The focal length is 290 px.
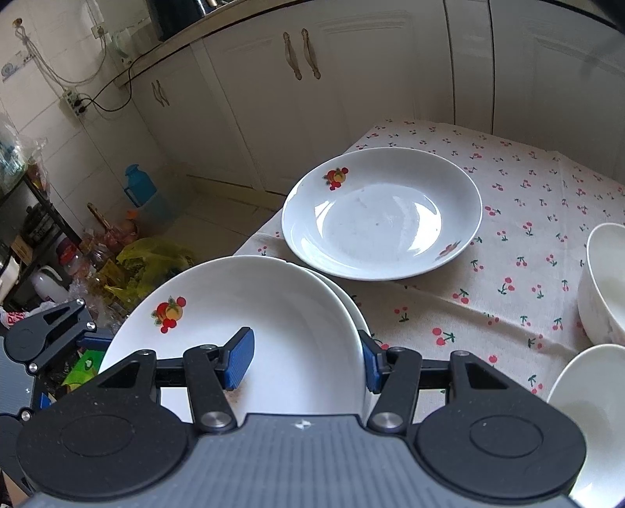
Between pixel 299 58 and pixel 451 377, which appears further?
pixel 299 58

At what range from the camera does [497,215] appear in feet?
0.755

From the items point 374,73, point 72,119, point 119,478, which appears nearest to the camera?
point 119,478

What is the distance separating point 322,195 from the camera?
0.961 ft

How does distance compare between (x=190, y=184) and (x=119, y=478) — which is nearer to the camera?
(x=119, y=478)

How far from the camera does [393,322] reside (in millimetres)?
199

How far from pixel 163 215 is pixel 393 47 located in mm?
1333

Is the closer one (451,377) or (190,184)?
(451,377)

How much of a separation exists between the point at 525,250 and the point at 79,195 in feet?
5.707

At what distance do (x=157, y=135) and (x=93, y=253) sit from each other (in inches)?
29.60

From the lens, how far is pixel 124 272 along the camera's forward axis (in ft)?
3.421

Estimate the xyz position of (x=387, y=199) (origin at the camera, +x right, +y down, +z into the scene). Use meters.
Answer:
(0.086, -0.069, 0.280)

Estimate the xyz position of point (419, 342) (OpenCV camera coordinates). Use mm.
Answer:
(79, 51, 183)

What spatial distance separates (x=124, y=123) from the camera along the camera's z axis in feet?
3.999

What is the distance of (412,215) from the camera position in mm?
258

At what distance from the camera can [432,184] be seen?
262mm

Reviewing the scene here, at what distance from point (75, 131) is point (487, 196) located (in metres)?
1.692

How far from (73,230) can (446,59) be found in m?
1.738

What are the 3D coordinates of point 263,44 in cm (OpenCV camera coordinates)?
(-10.4, -59.5, 60.2)

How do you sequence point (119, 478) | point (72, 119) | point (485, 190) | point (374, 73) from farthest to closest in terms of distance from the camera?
1. point (72, 119)
2. point (374, 73)
3. point (485, 190)
4. point (119, 478)

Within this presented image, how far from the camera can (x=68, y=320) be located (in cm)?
17.1

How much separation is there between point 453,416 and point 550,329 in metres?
0.172

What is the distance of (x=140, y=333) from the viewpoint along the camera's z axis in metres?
0.168
